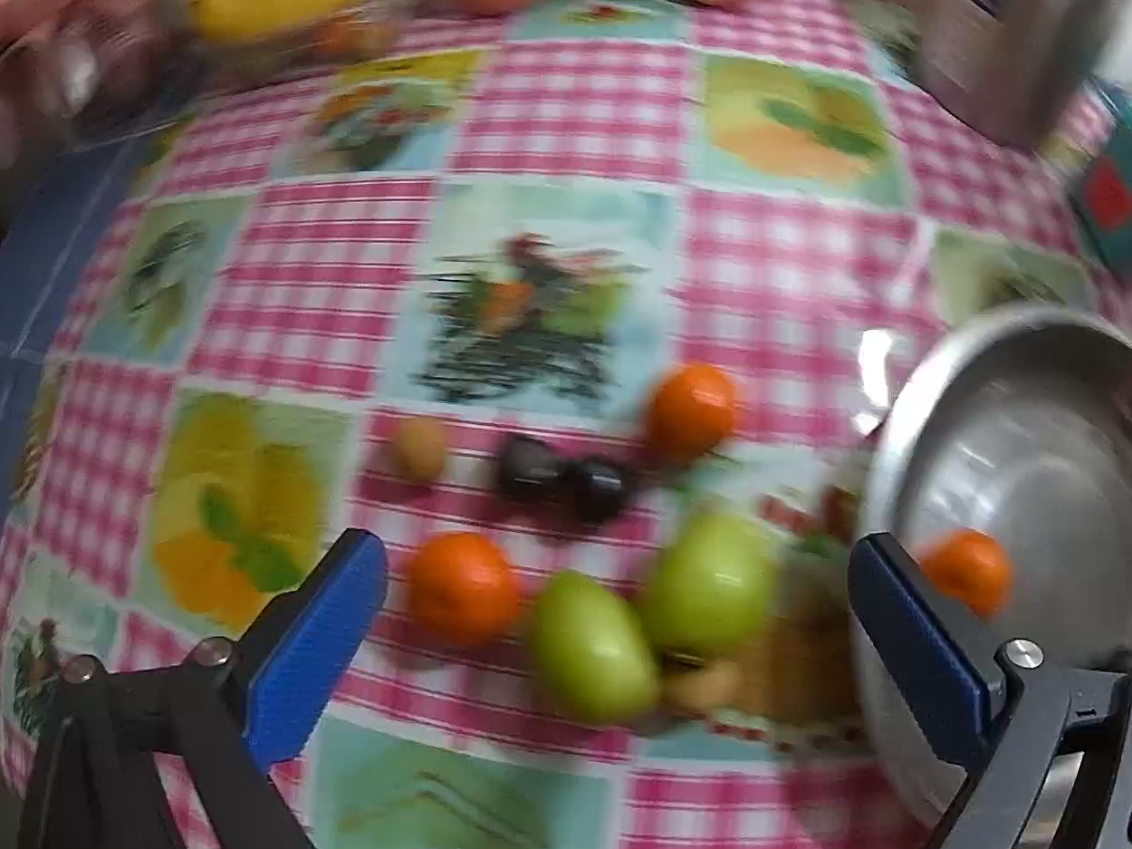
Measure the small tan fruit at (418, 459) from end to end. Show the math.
Real size ≈ 2.4 cm
Edge pixels: (418, 416), (418, 483)
Apparent size = 483 - 416 = 67 px
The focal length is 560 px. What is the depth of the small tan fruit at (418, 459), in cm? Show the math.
Depth = focal length * real size / apparent size = 560 * 2.4 / 67 = 20.1 cm
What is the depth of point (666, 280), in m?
0.238
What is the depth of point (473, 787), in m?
0.156
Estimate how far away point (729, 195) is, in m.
0.256
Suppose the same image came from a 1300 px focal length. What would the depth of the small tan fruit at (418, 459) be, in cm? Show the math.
Depth = focal length * real size / apparent size = 1300 * 2.4 / 67 = 46.6 cm
